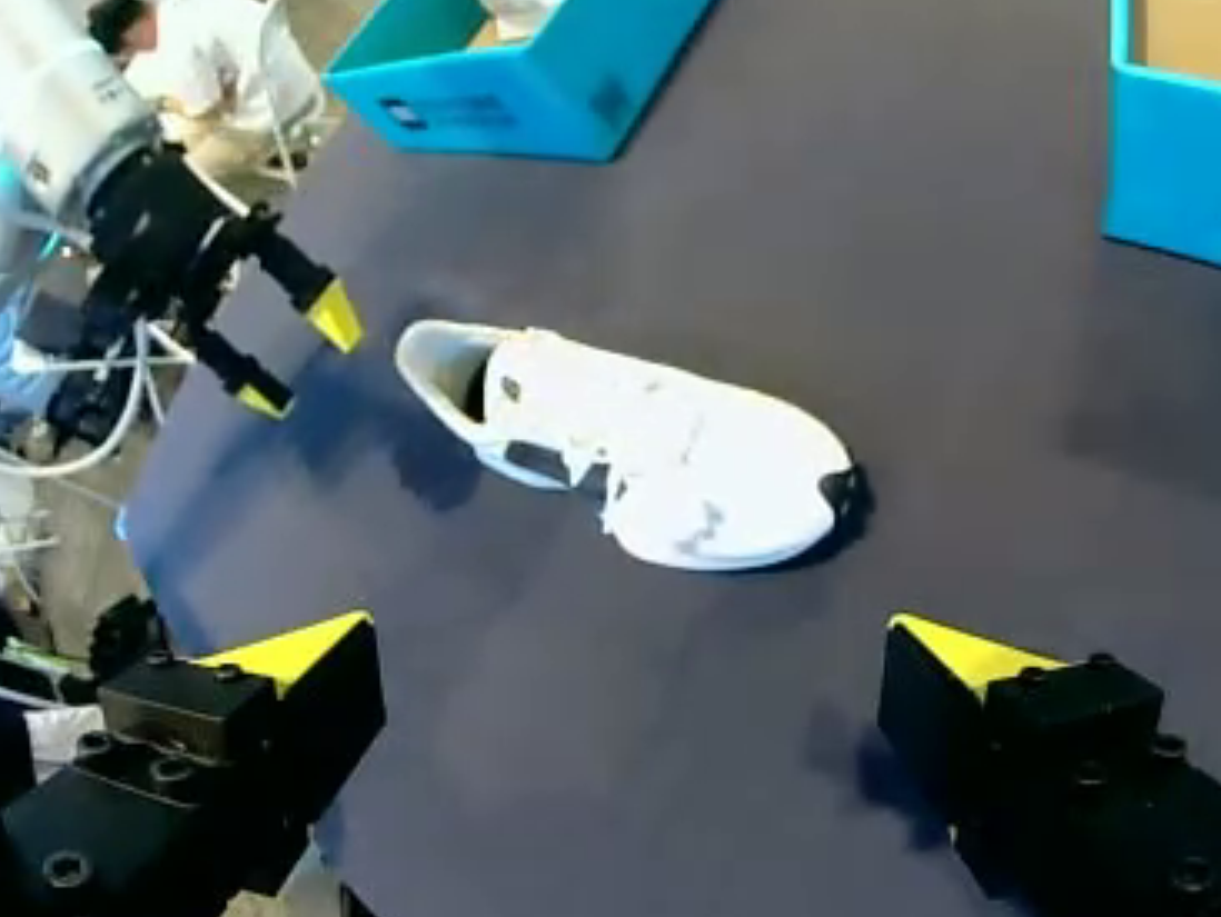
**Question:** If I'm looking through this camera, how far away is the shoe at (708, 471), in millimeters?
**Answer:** 361

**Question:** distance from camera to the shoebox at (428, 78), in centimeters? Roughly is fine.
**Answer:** 60

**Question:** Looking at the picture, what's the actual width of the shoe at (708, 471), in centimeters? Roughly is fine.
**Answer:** 9

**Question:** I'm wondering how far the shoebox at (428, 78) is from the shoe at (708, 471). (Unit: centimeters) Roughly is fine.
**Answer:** 47

